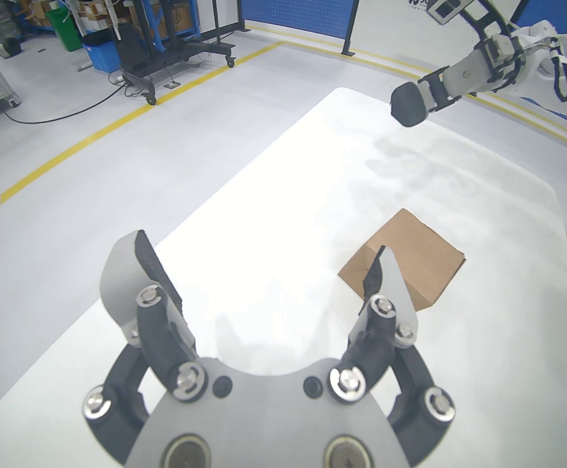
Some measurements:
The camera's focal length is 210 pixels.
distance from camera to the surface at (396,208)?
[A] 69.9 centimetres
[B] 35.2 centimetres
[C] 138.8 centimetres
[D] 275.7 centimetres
B

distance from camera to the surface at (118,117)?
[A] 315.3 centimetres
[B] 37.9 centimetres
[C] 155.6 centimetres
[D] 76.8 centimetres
C

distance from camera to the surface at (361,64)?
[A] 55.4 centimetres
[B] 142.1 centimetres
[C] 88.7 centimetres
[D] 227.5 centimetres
D

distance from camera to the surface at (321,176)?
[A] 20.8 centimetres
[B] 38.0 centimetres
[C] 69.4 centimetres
B

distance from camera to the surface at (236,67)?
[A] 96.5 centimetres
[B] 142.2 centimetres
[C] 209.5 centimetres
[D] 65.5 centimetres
C

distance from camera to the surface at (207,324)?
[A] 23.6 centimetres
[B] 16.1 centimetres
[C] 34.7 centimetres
A

